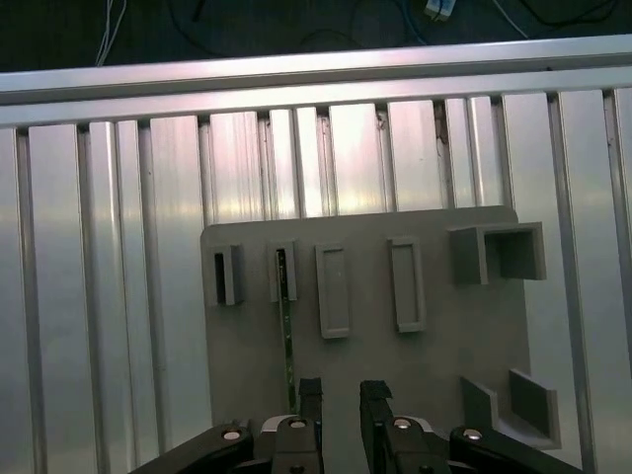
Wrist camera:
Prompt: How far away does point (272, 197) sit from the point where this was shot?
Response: 26.1 cm.

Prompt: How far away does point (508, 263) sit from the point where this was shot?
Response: 24.6 cm.

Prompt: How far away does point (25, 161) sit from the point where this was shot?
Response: 26.0 cm.

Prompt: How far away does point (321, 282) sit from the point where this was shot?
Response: 24.0 cm.

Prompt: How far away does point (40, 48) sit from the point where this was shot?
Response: 109.1 cm.

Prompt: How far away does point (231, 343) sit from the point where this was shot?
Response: 24.7 cm.

